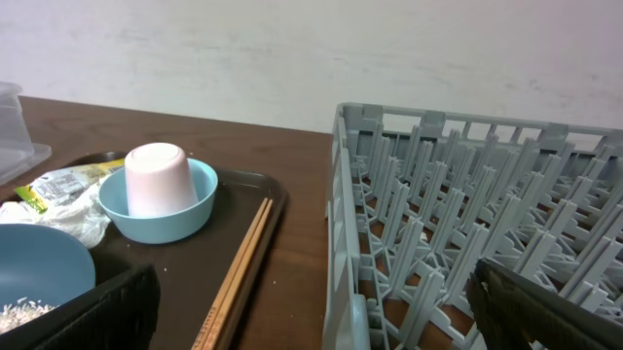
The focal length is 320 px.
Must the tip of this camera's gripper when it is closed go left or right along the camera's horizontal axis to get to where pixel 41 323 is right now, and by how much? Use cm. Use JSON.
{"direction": "left", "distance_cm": 5.2}

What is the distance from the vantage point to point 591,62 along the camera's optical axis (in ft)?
1.652

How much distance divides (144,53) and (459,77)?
1.884 ft

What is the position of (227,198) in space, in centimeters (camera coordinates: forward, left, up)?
(40.4, 10.4, -3.2)

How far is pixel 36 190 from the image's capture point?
0.333 m

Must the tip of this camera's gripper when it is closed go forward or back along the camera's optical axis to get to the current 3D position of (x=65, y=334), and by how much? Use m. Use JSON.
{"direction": "back", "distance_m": 0.034}

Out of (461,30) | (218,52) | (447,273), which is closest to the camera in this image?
(447,273)

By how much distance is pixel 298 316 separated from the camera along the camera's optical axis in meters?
0.271

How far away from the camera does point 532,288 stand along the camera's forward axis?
73 millimetres

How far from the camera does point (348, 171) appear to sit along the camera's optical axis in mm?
283

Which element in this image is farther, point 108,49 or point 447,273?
point 108,49

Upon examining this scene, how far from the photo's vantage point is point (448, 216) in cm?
31.6

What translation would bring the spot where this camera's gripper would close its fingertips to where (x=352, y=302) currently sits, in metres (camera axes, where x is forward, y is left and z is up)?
(0.071, -0.023, -0.033)

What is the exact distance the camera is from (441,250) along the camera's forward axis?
1.073ft

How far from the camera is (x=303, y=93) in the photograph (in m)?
0.587

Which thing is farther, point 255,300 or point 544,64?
point 544,64

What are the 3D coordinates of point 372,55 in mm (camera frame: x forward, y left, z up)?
(539, -109, 202)

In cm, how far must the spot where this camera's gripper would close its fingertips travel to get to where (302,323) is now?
19.4

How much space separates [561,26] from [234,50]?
532 mm

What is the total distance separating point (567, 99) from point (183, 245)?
640mm

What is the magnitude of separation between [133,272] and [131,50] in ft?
2.088

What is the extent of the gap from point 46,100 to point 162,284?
60.8 centimetres

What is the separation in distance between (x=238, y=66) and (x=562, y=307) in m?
0.590

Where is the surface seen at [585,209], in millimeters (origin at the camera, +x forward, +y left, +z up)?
(418, -370, -48)

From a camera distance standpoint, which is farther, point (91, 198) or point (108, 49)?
point (108, 49)

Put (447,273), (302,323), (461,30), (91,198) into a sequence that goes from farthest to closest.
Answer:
(461,30) → (91,198) → (447,273) → (302,323)

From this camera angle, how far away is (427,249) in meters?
0.327
